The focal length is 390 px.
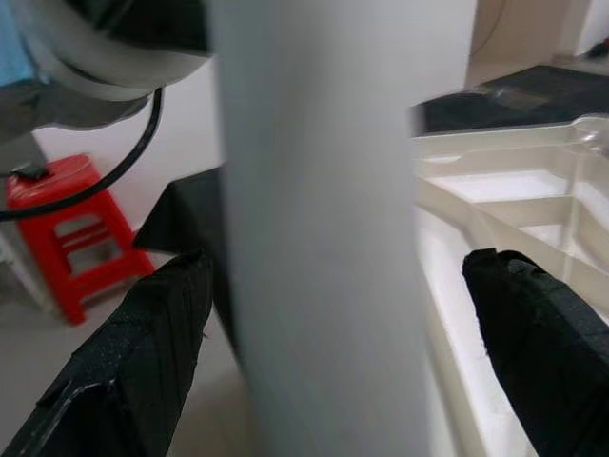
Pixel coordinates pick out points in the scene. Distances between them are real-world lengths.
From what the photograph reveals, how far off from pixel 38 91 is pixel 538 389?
7.40 inches

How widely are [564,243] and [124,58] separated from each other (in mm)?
328

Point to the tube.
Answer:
(314,239)

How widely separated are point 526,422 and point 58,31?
0.169 m

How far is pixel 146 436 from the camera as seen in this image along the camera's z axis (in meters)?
0.066

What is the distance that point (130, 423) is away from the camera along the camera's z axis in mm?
62

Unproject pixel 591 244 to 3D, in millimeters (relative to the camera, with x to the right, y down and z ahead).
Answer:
(223, 14, 299)

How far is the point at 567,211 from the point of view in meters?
0.337

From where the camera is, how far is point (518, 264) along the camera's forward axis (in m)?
0.087

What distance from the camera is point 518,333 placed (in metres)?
0.077

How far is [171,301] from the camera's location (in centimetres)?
7.8

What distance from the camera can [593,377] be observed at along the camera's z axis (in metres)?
0.062

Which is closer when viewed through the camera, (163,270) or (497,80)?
(163,270)

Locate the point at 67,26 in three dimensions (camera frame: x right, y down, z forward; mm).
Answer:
(-76, -63, 120)

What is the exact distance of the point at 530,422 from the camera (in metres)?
0.076

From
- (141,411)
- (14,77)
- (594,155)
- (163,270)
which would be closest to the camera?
(141,411)

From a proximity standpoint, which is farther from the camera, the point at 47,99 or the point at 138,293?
the point at 47,99
